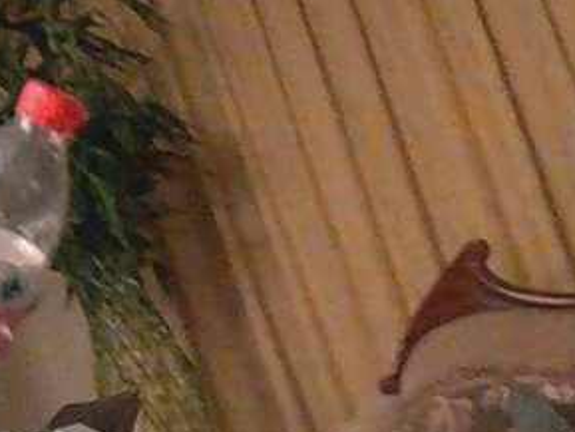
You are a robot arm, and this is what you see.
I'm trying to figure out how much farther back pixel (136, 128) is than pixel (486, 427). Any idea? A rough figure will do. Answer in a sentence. Pixel (136, 128) is 64 cm farther back.
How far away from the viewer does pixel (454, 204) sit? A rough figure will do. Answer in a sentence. I'd say 235 cm.
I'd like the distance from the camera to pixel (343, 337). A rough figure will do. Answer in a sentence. It's about 262 cm away.
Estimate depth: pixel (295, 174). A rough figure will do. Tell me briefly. Approximately 260 cm.
